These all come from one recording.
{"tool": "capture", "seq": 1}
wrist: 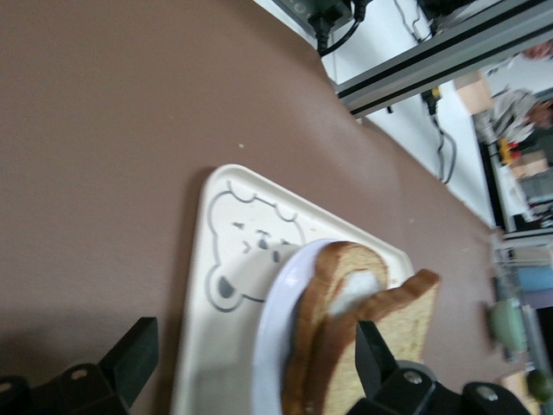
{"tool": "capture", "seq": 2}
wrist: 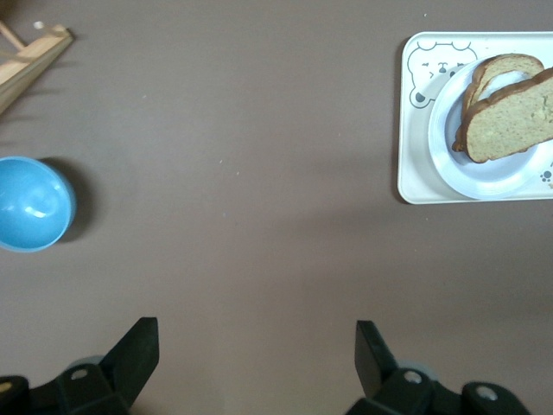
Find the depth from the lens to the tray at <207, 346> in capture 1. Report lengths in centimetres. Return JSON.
{"value_cm": 22.3}

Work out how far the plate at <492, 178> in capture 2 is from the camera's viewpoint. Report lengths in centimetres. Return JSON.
{"value_cm": 56.6}

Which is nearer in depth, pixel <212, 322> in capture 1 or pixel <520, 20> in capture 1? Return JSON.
{"value": "pixel <212, 322> in capture 1"}

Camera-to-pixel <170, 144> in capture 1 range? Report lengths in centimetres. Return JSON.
{"value_cm": 23.9}

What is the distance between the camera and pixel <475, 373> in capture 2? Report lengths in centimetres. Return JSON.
{"value_cm": 62.5}

